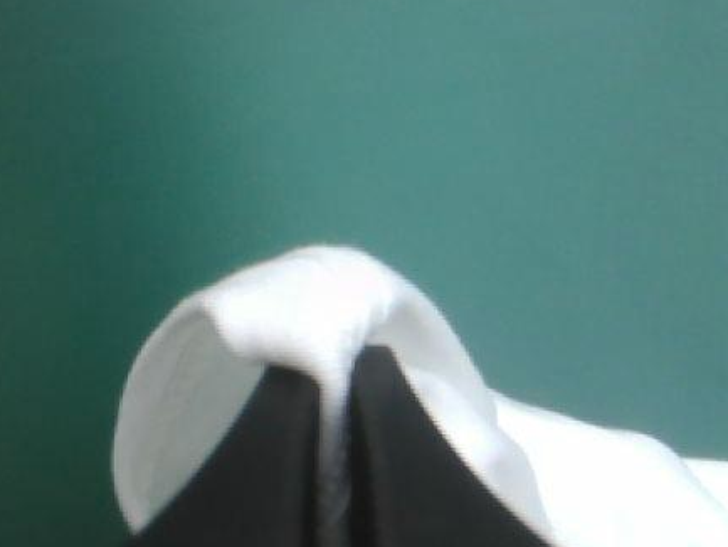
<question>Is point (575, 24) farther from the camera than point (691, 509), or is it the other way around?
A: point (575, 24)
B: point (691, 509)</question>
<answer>A</answer>
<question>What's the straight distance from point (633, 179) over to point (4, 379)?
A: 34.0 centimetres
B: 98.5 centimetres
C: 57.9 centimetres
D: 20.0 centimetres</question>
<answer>D</answer>
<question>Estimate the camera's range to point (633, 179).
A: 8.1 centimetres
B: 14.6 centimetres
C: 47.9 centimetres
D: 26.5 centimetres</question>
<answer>D</answer>
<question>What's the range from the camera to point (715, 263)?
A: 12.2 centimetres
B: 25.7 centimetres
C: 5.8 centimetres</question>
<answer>B</answer>
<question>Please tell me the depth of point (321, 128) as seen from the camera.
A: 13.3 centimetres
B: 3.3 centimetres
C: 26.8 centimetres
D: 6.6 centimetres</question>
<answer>C</answer>
